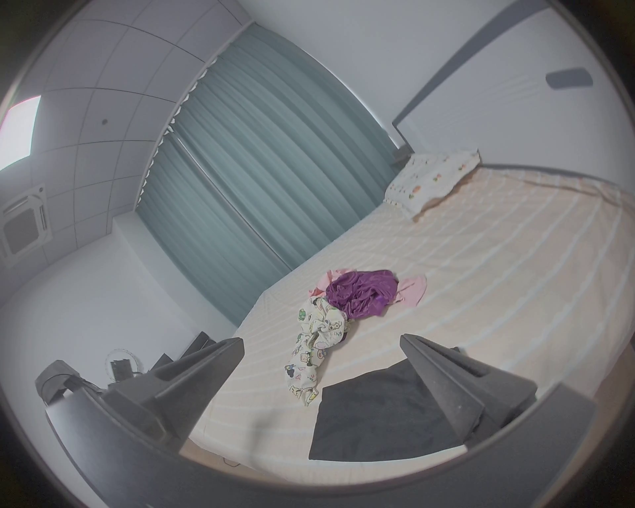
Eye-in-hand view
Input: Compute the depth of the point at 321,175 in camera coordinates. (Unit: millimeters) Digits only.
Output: 1582
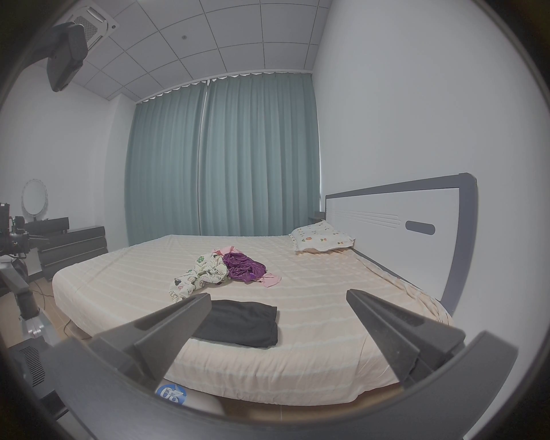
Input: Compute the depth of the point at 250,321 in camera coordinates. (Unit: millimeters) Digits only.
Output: 370
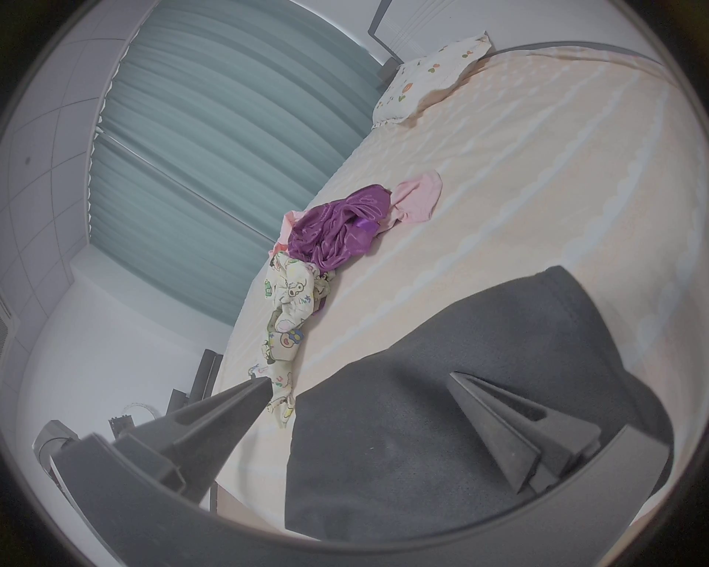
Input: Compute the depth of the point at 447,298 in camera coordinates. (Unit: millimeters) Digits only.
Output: 164
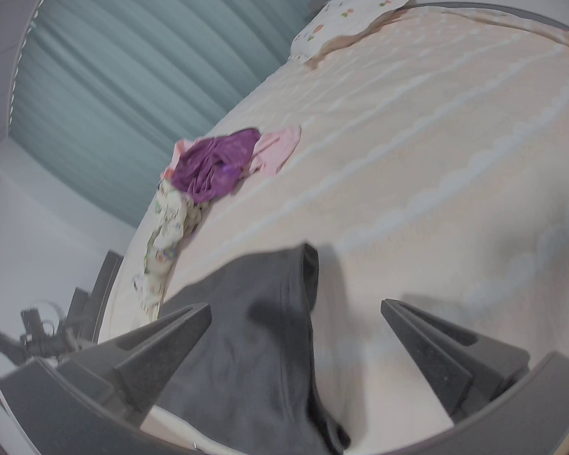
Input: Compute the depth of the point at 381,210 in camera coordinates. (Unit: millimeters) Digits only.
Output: 137
